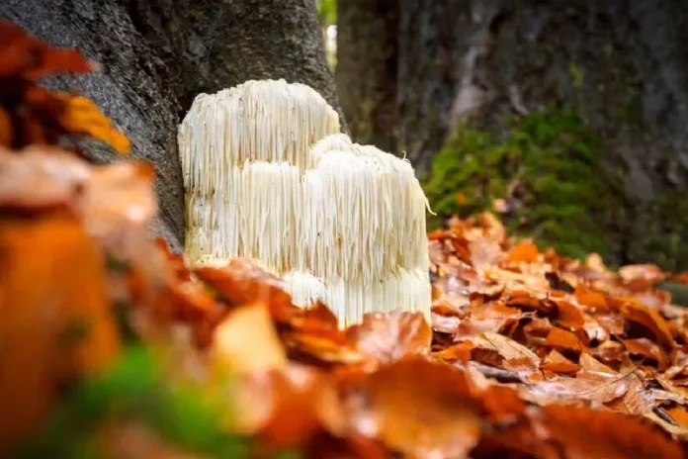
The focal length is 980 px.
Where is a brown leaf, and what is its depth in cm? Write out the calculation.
Position in the image: (581, 388)
Opposite edges: (528, 391), (629, 384)
Size in pixels = sqrt((629 - 528)**2 + (391 - 384)**2) = 101 px
Actual size ~ 8.5 cm
Distance from the camera = focal length * actual size / size in pixels = 980 * 8.5 / 101 = 82.5 cm
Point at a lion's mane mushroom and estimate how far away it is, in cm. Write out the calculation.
Position in the image: (302, 201)
Opposite edges: (186, 116), (429, 294)
Size in pixels = sqrt((429 - 186)**2 + (294 - 116)**2) = 301 px
Actual size ~ 26.2 cm
Distance from the camera = focal length * actual size / size in pixels = 980 * 26.2 / 301 = 85.3 cm
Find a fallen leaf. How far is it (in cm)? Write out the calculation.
Position in the image: (391, 335)
Opposite edges: (349, 336), (431, 333)
Size in pixels = sqrt((431 - 349)**2 + (336 - 333)**2) = 82 px
Actual size ~ 6.0 cm
Distance from the camera = focal length * actual size / size in pixels = 980 * 6.0 / 82 = 71.7 cm
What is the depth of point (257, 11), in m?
1.04
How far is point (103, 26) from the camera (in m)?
0.81
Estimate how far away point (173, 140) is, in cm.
87.2
